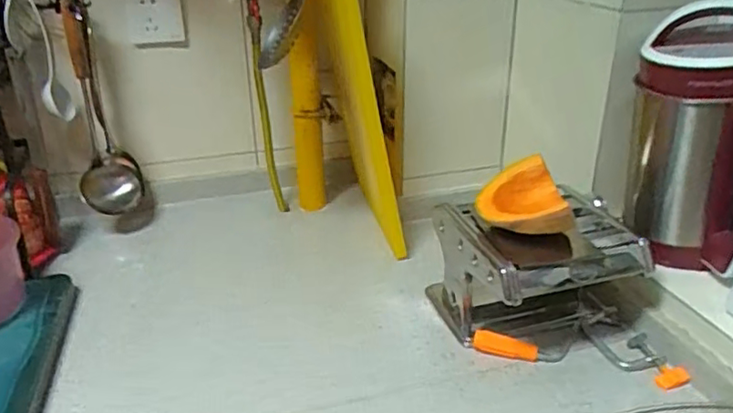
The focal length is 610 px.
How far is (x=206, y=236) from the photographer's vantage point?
3.745 ft

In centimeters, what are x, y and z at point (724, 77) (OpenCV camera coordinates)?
(37.3, -13.4, 63.7)

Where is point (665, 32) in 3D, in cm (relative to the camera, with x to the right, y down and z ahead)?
(34.4, -20.0, 70.0)

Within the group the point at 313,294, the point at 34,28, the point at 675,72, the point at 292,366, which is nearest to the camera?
the point at 675,72

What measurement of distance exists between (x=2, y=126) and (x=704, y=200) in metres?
1.060

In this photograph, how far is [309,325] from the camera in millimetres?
847

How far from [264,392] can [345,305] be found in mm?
193

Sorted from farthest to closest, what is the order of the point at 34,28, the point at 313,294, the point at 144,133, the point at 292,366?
the point at 144,133, the point at 34,28, the point at 313,294, the point at 292,366

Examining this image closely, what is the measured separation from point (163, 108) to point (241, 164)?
222 mm

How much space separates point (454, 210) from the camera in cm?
79.5

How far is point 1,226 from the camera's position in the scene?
2.828 feet

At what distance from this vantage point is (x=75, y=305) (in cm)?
90.3

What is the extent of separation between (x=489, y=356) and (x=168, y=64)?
2.677 ft

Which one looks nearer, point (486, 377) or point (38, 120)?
point (486, 377)

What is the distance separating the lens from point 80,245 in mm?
1090

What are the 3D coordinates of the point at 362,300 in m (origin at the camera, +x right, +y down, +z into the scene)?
(-0.006, 0.135, 0.876)

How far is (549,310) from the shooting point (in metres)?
0.834

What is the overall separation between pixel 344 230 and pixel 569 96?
19.75 inches

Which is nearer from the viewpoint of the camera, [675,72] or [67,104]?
[675,72]

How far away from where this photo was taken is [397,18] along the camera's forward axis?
3.414 ft

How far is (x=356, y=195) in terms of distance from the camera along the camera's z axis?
1124mm

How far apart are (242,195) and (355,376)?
57.9cm

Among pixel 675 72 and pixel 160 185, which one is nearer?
pixel 675 72
